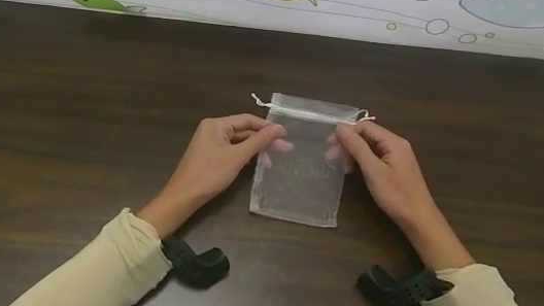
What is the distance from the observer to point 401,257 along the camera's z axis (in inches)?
20.40

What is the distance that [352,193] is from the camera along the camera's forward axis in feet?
1.786

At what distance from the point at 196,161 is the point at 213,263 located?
10.5 centimetres

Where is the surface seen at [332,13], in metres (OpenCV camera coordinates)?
(0.079, -0.202, 0.618)

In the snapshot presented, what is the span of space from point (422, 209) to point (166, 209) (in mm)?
248

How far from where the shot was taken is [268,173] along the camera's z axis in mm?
519

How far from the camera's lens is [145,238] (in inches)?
16.41

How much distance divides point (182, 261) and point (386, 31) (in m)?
0.420

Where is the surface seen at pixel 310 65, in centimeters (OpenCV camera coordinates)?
(5.5, -14.1, 69.0)

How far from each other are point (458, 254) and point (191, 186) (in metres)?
0.253

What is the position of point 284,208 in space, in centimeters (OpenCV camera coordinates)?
(1.1, 6.3, 51.4)

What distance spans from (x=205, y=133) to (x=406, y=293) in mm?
248

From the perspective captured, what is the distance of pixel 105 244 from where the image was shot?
41.4 centimetres

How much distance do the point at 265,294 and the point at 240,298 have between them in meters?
0.024

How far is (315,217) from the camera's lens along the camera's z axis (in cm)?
51.8

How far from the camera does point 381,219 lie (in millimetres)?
541

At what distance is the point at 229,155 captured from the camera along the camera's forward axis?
48.5 cm

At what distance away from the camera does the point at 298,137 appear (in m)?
0.534
